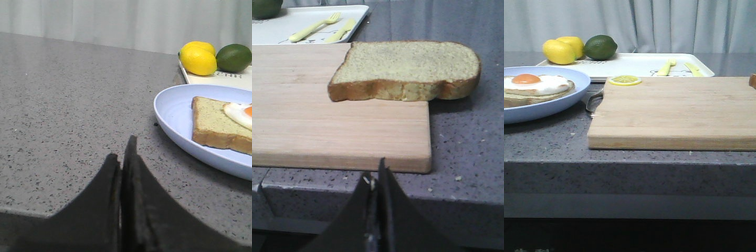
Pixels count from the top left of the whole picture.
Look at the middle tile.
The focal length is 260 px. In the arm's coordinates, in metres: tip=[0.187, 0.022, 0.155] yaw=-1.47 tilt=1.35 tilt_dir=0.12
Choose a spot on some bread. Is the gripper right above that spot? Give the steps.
Bread: at (407, 69)
Where the gripper would land: (385, 244)
Error right in the image ≈ 0.032 m
Error up in the image ≈ 0.160 m
Image right, in the arm's axes = (cos(yaw), sin(yaw)) = (cos(-1.47), sin(-1.47)) = (0.101, -0.995)
Image up, in the arm's axes = (-sin(yaw), cos(yaw)) = (0.995, 0.101)
Move = error right × image right + error up × image up = 0.032 × (0.101, -0.995) + 0.160 × (0.995, 0.101) = (0.162, -0.016) m
Goal = tip + move = (0.187, 0.022) + (0.162, -0.016) = (0.349, 0.006) m
Length of the move = √(0.162² + (-0.016)²) = 0.163 m
Lined up (within 0.02 m)? 0.163 ≥ 0.02, so no
